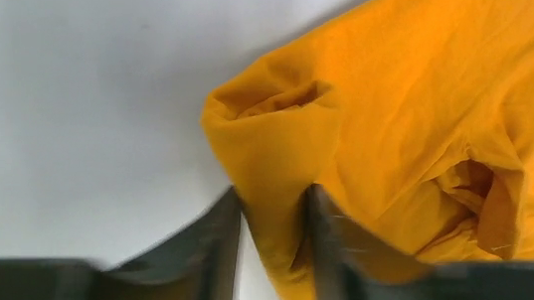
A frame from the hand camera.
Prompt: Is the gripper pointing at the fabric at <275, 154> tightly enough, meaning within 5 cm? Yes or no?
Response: yes

